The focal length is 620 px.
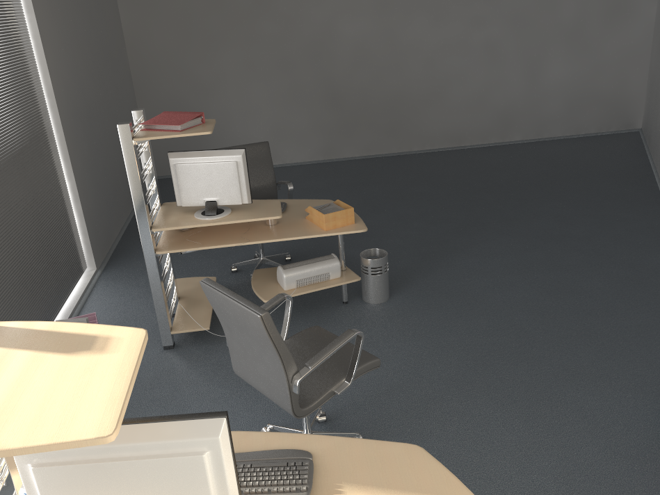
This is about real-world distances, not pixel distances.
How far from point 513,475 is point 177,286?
2781 millimetres

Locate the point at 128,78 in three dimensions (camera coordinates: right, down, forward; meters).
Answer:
(-2.51, -2.11, 7.67)

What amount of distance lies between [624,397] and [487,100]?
19.2 ft

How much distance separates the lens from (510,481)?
293 cm

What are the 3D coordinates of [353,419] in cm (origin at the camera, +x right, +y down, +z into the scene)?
(13, 96, 343)

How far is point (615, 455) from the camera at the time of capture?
3041 mm

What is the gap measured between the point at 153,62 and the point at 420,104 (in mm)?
3552

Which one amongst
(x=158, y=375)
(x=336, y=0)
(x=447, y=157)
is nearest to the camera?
(x=158, y=375)

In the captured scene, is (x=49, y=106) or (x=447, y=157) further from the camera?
(x=447, y=157)

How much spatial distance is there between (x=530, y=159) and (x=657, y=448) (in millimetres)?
5418

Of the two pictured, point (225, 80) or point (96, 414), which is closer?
point (96, 414)

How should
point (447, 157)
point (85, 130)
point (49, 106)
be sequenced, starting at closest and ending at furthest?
point (49, 106), point (85, 130), point (447, 157)

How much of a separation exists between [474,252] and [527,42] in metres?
4.23

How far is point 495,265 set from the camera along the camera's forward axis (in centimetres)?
512

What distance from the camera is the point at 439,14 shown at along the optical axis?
26.3ft

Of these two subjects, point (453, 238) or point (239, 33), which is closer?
point (453, 238)

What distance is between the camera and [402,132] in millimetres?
8545

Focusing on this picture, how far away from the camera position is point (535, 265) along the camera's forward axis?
16.6 ft

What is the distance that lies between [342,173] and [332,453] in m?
6.08

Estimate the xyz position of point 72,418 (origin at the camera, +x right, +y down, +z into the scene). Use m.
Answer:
(-0.51, 0.34, 1.22)

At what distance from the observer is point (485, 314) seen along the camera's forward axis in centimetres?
440

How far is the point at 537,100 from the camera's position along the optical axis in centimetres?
859

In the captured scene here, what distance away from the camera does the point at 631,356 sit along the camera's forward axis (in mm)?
3791
